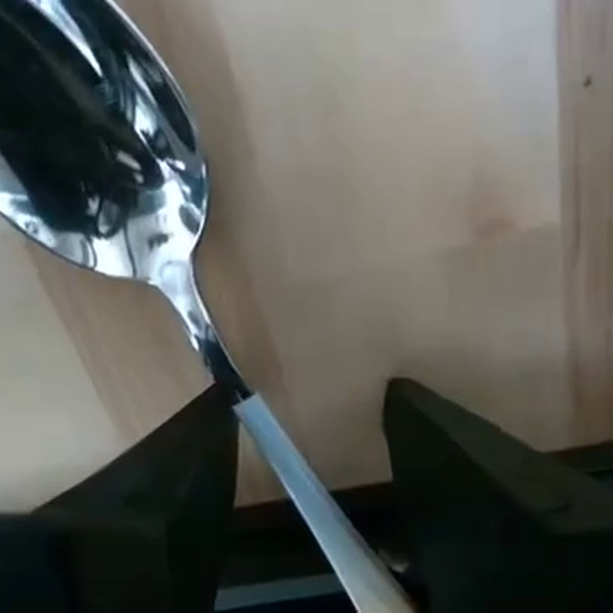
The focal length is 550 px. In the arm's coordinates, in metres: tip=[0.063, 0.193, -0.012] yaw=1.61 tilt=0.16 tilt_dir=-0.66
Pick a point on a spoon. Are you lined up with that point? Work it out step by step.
Spoon: at (45, 91)
Going straight down, the gripper lands at: (315, 364)
Gap right in the image ≈ -0.043 m
Gap up in the image ≈ 0.058 m
Image right, in the arm's axes = (cos(yaw), sin(yaw)) = (cos(1.61), sin(1.61)) = (-0.039, 0.999)
Image up, in the arm's axes = (-sin(yaw), cos(yaw)) = (-0.999, -0.039)
Move = gap right × image right + gap up × image up = -0.043 × (-0.039, 0.999) + 0.058 × (-0.999, -0.039) = (-0.056, -0.045) m
New position = tip + move = (0.063, 0.193) + (-0.056, -0.045) = (0.007, 0.148) m
Length of the move = √((-0.056)² + (-0.045)²) = 0.072 m
Lined up (within 0.02 m)? 0.072 ≥ 0.02, so no
